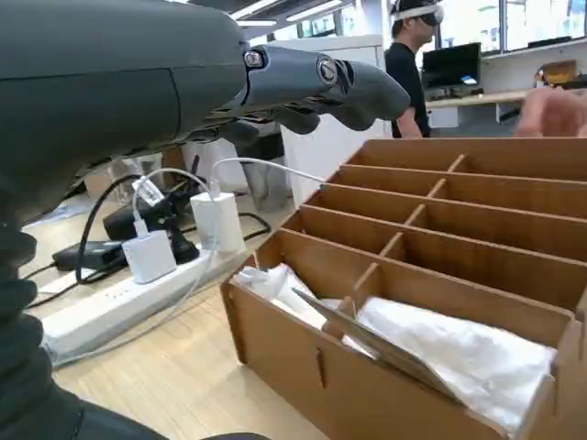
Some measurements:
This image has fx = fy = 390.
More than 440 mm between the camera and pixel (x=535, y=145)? No
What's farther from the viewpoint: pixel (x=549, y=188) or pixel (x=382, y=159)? Pixel (x=382, y=159)
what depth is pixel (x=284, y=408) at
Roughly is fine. 253 mm
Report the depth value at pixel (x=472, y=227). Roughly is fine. 211 mm
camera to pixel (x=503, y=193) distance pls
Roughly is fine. 216 mm
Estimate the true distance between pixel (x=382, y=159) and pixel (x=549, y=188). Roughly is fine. 129 mm
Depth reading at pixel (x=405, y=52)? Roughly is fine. 1770 mm
